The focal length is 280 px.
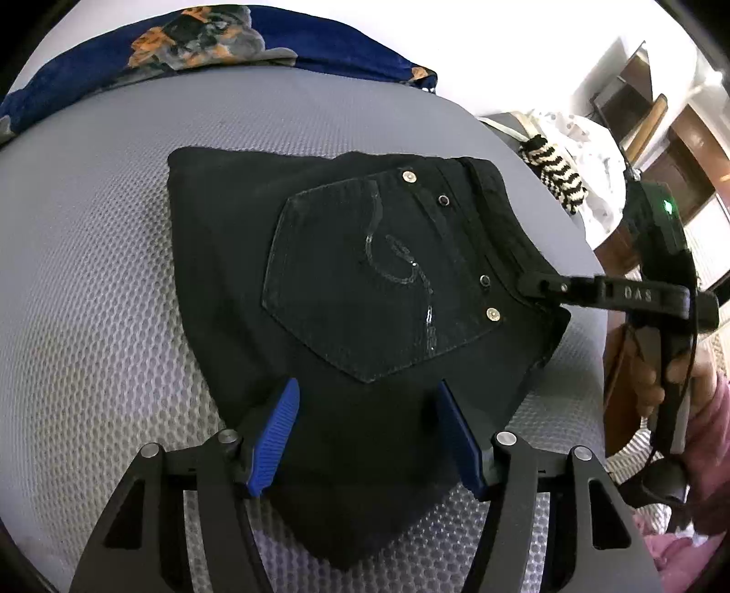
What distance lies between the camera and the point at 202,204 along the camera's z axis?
5.17 inches

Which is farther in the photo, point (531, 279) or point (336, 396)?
point (531, 279)

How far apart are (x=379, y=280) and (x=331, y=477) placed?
97mm

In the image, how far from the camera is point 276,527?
0.293ft

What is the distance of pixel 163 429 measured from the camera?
0.091 m

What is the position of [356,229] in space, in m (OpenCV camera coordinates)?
(-0.005, -0.042, 0.150)

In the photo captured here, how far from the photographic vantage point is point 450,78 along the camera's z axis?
0.550m

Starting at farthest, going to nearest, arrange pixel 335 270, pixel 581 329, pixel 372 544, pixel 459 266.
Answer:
pixel 581 329 → pixel 459 266 → pixel 335 270 → pixel 372 544

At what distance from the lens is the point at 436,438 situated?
119 mm

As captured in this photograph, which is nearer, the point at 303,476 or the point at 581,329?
the point at 303,476

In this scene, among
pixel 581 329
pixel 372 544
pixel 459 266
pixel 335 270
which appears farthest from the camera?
pixel 581 329

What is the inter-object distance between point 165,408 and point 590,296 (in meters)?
0.269

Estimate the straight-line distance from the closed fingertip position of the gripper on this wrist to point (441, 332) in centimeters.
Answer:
4.7

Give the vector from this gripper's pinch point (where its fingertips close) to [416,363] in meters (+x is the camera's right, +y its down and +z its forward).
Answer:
(0.025, -0.006, 0.001)

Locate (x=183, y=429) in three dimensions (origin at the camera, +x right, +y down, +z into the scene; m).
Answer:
(-0.080, 0.055, 0.095)

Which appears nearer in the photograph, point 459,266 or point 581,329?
point 459,266

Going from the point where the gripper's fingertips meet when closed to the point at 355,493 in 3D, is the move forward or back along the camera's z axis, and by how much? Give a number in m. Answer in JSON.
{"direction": "back", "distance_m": 0.031}

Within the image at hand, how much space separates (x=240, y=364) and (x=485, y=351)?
0.418ft

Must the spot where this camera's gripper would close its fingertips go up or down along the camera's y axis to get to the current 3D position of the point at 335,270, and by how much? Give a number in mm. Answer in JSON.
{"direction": "up", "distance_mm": 52}

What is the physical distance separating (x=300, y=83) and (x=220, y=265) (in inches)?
13.45

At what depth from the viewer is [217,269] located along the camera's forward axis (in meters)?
0.121

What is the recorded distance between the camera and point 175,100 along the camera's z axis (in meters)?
0.192

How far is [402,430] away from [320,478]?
0.139 feet

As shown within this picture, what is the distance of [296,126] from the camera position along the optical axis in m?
0.231

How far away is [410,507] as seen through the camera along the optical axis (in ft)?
0.342

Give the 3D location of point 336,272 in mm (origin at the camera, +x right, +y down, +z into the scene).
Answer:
(-15, -16, 138)

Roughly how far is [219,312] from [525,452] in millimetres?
130
